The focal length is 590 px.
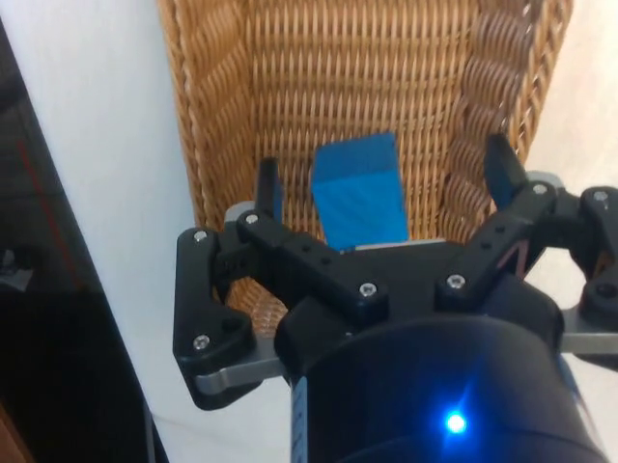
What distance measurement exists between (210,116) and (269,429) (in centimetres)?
36.7

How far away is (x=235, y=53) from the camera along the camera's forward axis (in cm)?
33.5

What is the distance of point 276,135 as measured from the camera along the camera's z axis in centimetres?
37.2

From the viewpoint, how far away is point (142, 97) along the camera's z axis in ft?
1.26

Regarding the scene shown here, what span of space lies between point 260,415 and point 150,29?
0.37m

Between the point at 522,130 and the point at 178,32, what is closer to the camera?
the point at 178,32

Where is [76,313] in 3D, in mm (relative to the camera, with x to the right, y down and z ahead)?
(-618, 189, 1561)

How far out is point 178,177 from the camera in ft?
1.37

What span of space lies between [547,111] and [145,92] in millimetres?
253

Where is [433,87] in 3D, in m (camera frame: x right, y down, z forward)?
(0.072, -0.091, 0.347)

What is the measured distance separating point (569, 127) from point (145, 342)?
1.252 feet

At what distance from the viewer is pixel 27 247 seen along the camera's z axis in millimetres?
1518

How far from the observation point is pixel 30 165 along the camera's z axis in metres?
1.37

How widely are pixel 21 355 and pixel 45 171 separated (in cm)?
50.7

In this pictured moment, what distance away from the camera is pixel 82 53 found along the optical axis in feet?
1.21

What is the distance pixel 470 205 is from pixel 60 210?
129.5cm

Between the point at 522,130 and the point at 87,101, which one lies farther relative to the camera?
the point at 87,101

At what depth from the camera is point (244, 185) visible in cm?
38.5

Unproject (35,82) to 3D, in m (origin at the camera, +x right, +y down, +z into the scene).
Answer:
(-0.179, -0.103, 0.384)

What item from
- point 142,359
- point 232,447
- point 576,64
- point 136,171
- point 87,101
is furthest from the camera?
point 232,447

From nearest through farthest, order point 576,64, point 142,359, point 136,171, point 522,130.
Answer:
point 522,130, point 576,64, point 136,171, point 142,359

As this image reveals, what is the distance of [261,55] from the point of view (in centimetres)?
34.3
